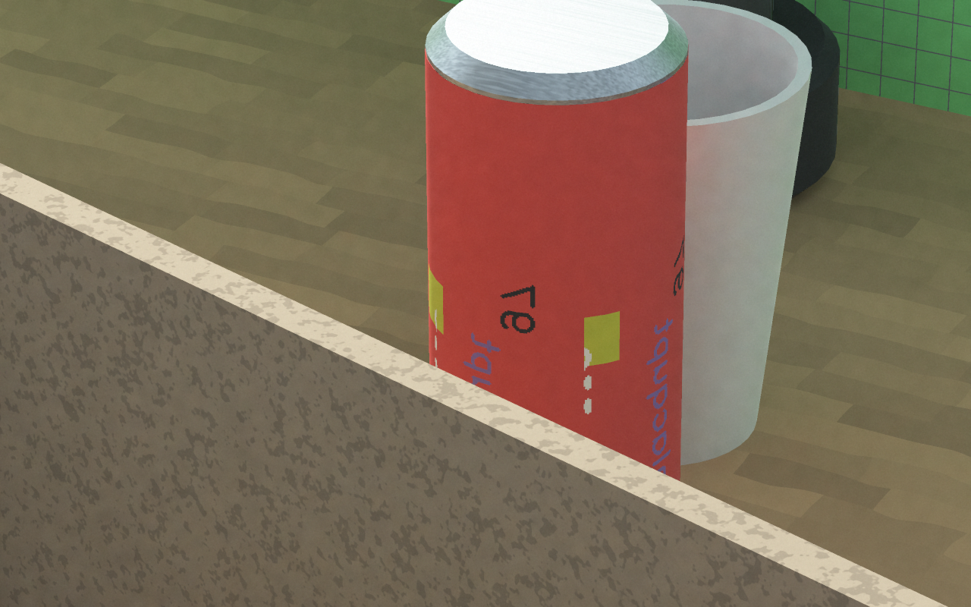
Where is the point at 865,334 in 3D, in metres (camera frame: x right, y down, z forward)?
(0.091, 0.007, 0.997)

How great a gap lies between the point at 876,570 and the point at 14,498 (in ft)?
0.826

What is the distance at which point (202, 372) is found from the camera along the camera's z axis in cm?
66.6

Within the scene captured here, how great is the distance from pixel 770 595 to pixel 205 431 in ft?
0.394

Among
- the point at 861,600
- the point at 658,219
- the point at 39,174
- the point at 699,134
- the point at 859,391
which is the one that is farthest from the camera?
the point at 39,174

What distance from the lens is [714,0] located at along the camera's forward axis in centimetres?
103.4

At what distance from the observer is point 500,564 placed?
0.630 m

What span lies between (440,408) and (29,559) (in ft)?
0.401

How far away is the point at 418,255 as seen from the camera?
1034 millimetres

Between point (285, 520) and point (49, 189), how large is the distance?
0.071m

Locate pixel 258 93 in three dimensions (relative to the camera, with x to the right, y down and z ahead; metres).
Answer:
(-0.061, -0.056, 1.115)

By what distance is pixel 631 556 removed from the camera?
60.8cm

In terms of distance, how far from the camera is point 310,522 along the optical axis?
2.165 ft

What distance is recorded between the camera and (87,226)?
67.7 cm

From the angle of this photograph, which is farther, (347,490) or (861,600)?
(347,490)

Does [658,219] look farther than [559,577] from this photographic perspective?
Yes

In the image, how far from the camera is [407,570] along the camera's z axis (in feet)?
2.122
